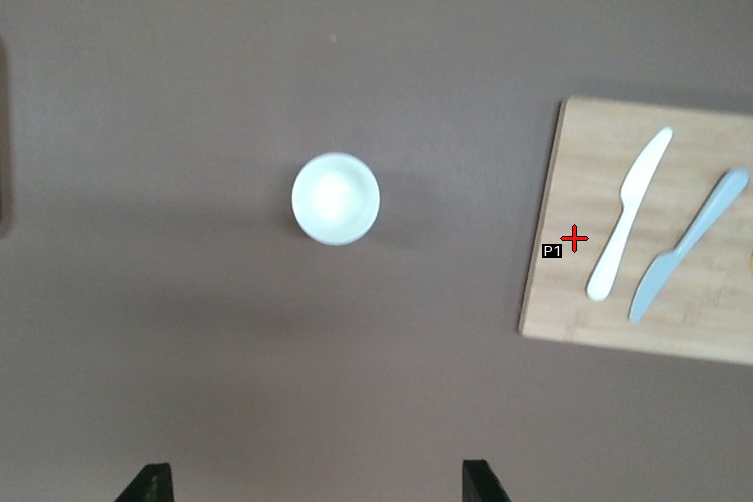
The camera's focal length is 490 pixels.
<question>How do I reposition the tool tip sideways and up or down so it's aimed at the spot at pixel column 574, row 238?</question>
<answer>right by 23.7 cm, up by 7.4 cm</answer>
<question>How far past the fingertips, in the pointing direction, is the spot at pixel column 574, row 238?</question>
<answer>~33.1 cm</answer>
